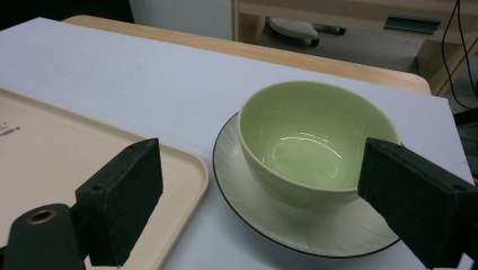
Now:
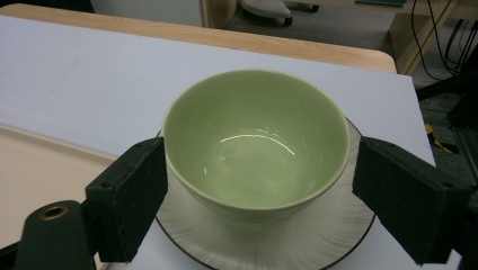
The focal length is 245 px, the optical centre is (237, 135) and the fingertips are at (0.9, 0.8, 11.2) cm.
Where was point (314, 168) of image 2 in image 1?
[356, 170]
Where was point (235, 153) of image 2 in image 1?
[286, 152]
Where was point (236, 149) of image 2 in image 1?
[287, 148]
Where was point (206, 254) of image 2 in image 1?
[268, 233]
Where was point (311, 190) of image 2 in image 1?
[348, 186]
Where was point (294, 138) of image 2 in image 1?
[342, 144]
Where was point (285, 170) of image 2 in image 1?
[333, 170]
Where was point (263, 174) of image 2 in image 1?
[312, 172]
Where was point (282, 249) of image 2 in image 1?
[331, 236]
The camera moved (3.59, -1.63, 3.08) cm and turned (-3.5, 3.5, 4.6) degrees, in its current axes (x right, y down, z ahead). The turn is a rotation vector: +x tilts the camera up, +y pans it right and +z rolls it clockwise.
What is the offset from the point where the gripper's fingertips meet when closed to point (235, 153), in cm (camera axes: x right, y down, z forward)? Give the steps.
Match in image 1: (286, 152)
Lens distortion: small
Without the rotation = (286, 152) rotated by (3.5, -3.5, -4.6) degrees = (271, 134)
Disparity in x = 271 - 235 = 36 px
Pixels from centre = 271 - 237 = 34 px
Depth = (focal length * move right - pixels from centre * move ahead) / disparity = (245 * 3.59 - 34 * 3.08) / 36 = (879.55 - 104.72) / 36 = 774.83 / 36 = 21.5 cm
Right of the camera = (x - centre x) * depth / focal length = (235 - 237) * 21.5 / 245 = -0.2 cm
Down from the camera = (y - centre y) * depth / focal length = (153 - 135) * 21.5 / 245 = 1.6 cm
Offset = (right, down, depth) - fingertips = (-0.2, 1.6, 21.5) - (0.9, 0.8, 11.2) = (-1.1, 0.8, 10.3) cm
Between the fingers? no
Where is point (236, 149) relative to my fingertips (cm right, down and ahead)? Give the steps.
Match in image 1: (287, 148)
Lens distortion: small
Without the rotation = (287, 148) rotated by (3.5, -3.5, -4.6) degrees = (272, 130)
Disparity in x = 272 - 236 = 36 px
Pixels from centre = 272 - 237 = 35 px
Depth = (focal length * move right - pixels from centre * move ahead) / disparity = (245 * 3.59 - 35 * 3.08) / 36 = (879.55 - 107.8) / 36 = 771.75 / 36 = 21.4 cm
Right of the camera = (x - centre x) * depth / focal length = (236 - 237) * 21.4 / 245 = -0.1 cm
Down from the camera = (y - centre y) * depth / focal length = (149 - 135) * 21.4 / 245 = 1.2 cm
Offset = (right, down, depth) - fingertips = (-0.1, 1.2, 21.4) - (0.9, 0.8, 11.2) = (-1.0, 0.4, 10.2) cm
Between the fingers? no
